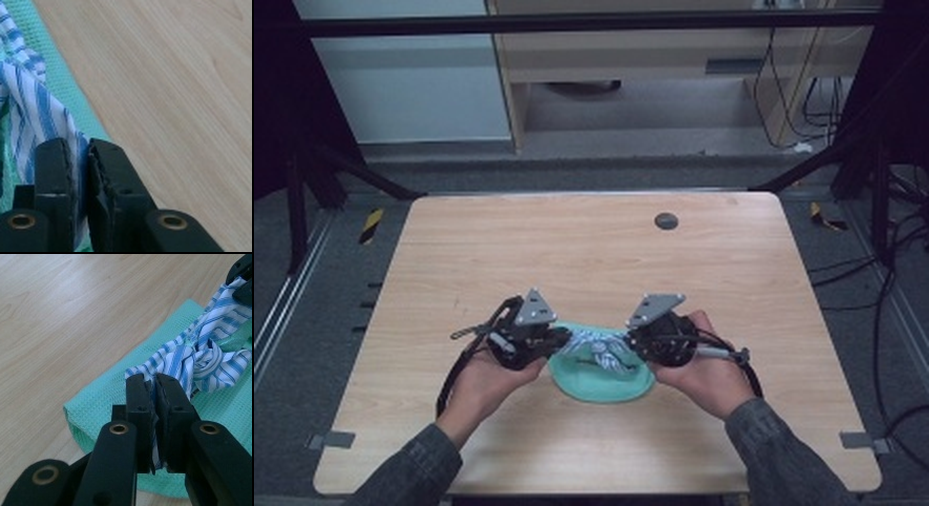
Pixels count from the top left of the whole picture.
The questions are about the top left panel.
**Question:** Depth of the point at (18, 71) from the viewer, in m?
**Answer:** Approximately 0.092 m

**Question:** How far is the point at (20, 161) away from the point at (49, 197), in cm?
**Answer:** Approximately 3.2 cm

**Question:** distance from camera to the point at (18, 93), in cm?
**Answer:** Approximately 9.2 cm

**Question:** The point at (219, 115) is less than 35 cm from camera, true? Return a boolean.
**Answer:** True

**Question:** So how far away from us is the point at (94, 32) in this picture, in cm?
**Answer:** Approximately 23.0 cm

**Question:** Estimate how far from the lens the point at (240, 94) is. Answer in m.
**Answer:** Approximately 0.248 m

